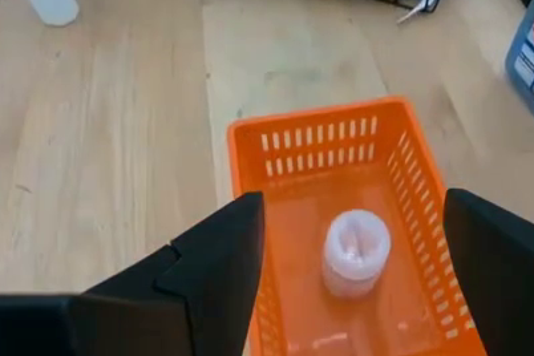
Q: sideways move needed to align with the white round vial seen at (x=357, y=243) in cm?
A: Right: 1.3 centimeters
Q: In the gripper frame, what's the up/down move from the current aim to the white round vial seen at (x=357, y=243) in cm?
A: Down: 7.5 centimeters
Q: Distance of the orange tray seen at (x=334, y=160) from the lens in cm?
A: 29.1 centimeters
